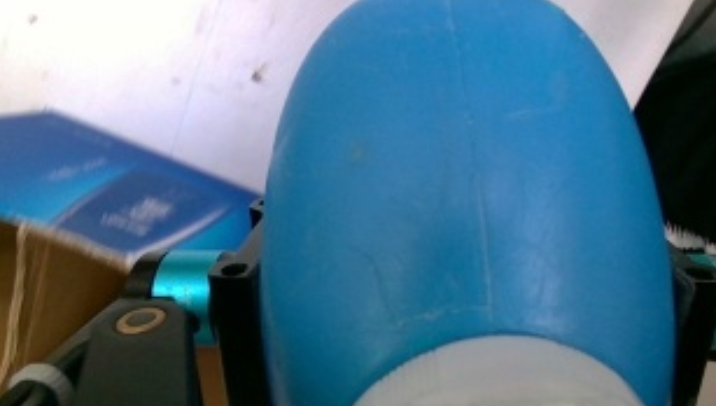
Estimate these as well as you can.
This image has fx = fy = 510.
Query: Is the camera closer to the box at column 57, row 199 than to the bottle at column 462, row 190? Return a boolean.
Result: false
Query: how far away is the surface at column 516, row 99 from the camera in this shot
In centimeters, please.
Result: It's 7.5 centimeters away.
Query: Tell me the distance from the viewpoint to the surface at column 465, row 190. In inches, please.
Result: Estimated at 2.7 inches.
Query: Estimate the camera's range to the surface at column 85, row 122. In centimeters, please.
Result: Depth: 38.5 centimeters.
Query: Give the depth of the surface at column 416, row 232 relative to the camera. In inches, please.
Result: Around 2.7 inches.
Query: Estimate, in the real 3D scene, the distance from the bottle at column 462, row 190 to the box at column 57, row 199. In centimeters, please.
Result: They're about 24.9 centimeters apart.
